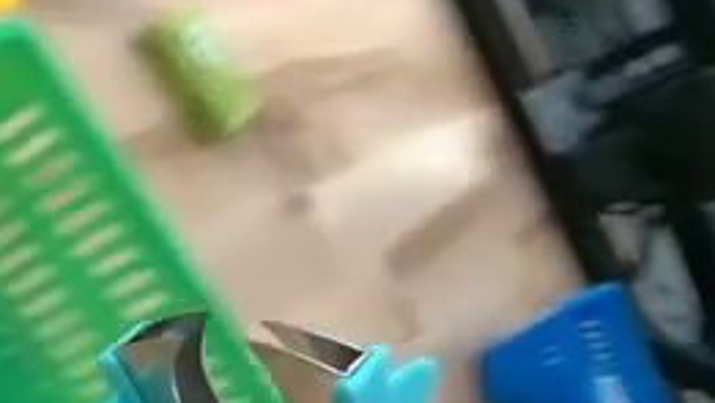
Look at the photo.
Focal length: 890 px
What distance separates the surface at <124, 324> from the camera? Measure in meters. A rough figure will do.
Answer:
The camera is 0.23m from the surface at <124, 324>.
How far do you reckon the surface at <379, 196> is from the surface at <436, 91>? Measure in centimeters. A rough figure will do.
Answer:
Around 16cm, point to point.
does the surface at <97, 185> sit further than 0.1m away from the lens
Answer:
Yes
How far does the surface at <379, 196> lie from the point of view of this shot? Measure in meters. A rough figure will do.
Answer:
0.51m or so.
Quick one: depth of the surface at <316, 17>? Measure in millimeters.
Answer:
Maybe 536mm.
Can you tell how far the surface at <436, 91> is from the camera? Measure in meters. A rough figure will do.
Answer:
Maybe 0.64m.
